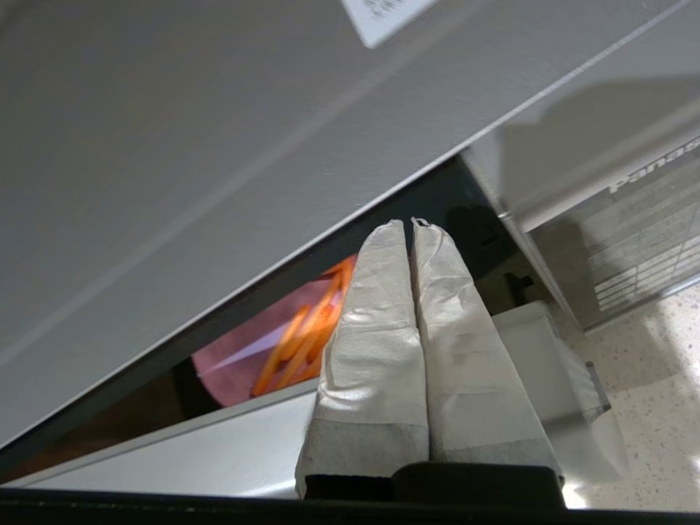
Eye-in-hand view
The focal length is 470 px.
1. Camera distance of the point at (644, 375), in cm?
33.6 centimetres, roughly.
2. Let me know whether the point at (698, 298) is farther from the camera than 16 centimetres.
yes
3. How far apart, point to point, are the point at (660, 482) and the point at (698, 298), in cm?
Looks like 13.4 centimetres.
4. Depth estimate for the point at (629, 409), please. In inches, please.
That's 13.2 inches.
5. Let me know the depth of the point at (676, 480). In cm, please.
About 31.4 centimetres from the camera.
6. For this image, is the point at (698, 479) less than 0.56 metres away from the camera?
yes
